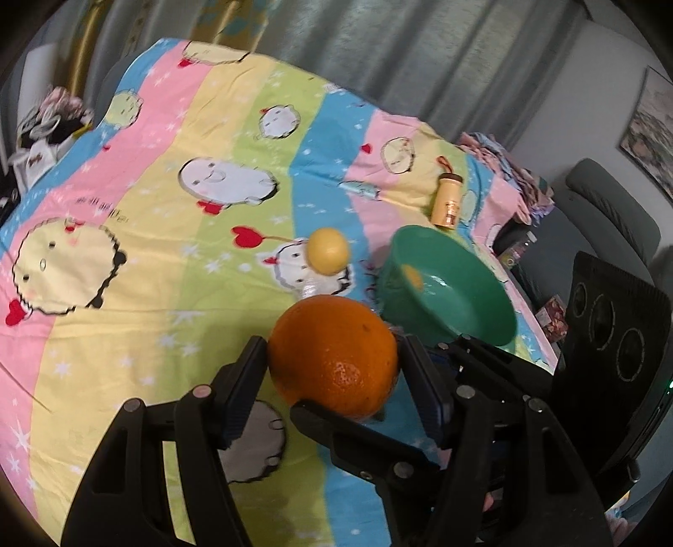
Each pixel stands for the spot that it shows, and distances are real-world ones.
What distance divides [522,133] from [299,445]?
176.6 cm

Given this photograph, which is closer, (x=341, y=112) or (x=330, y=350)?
(x=330, y=350)

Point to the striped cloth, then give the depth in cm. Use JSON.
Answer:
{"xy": [168, 295], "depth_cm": 20.0}

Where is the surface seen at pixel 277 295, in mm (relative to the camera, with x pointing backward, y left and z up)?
(-261, 62, -21)

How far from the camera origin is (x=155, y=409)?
0.207 ft

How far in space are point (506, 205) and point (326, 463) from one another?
33.43 inches

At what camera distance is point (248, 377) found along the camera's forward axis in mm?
87

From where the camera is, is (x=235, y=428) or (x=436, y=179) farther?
(x=436, y=179)

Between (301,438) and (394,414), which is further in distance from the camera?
(394,414)

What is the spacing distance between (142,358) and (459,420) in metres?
0.212

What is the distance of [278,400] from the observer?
0.610 ft

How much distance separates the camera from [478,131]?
1071 millimetres

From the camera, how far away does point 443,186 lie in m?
0.583

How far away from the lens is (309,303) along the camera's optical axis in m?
0.114

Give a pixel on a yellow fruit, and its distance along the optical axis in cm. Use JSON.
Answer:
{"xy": [328, 251], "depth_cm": 29.4}

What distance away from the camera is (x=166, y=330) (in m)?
0.179

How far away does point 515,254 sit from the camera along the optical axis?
73.6 centimetres

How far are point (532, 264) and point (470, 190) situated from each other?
1.156ft

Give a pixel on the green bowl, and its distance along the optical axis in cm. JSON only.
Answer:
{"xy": [454, 295], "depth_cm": 39.0}

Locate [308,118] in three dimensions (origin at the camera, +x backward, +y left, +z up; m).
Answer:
(-0.450, 0.060, 0.316)
